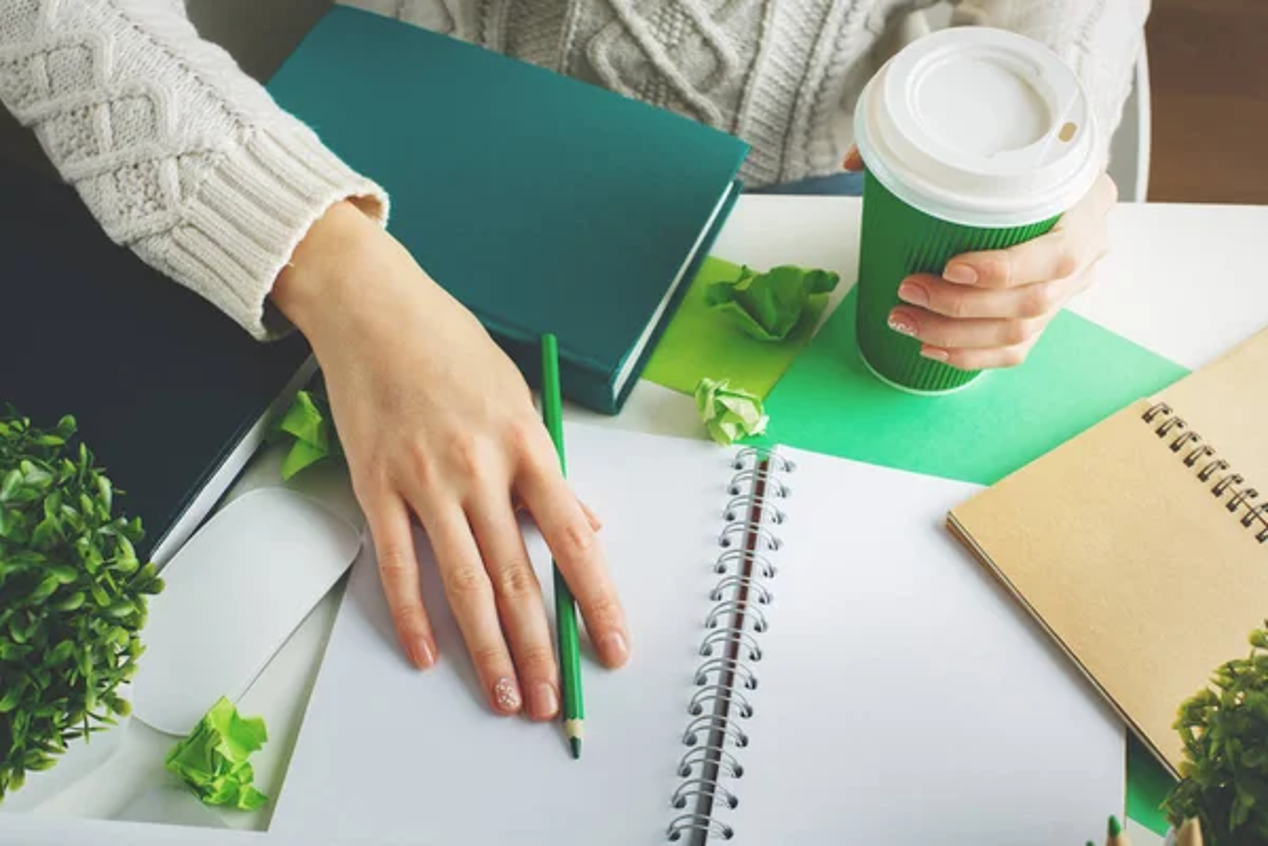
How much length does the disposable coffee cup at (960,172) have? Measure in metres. 0.126 m
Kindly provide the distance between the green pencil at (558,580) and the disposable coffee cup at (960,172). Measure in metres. 0.201 m
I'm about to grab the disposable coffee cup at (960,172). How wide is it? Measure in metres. 0.078 m
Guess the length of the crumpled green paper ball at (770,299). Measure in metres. 0.052 m
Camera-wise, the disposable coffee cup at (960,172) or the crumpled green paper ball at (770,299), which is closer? The disposable coffee cup
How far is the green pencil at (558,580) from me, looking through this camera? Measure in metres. 0.624 m
